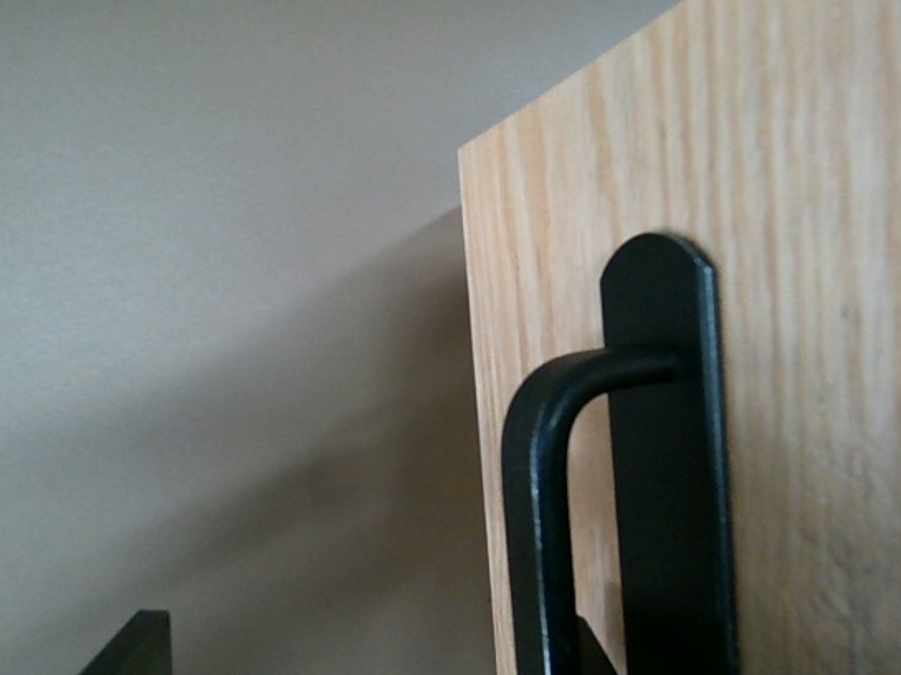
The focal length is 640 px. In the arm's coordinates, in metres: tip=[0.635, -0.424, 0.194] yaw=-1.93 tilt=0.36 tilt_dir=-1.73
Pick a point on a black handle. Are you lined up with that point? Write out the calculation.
Black handle: pixel (541, 543)
Where the gripper would land: (254, 453)
Offset right in the image ≈ 0.019 m
Offset up in the image ≈ 0.029 m (measured in the arm's xy plane; from this camera angle, the point appears below the landing spot)
Image right, in the arm's axes = (cos(yaw), sin(yaw)) = (cos(-1.93), sin(-1.93)) = (-0.352, -0.936)
Image up, in the arm's axes = (-sin(yaw), cos(yaw)) = (0.936, -0.352)
Move = offset right × image right + offset up × image up = 0.019 × (-0.352, -0.936) + 0.029 × (0.936, -0.352) = (0.020, -0.028) m
New position = tip + move = (0.635, -0.424) + (0.020, -0.028) = (0.655, -0.452) m
Distance to move = √(0.020² + (-0.028)²) = 0.034 m
Lined up (within 0.02 m)? 0.034 ≥ 0.02, so no
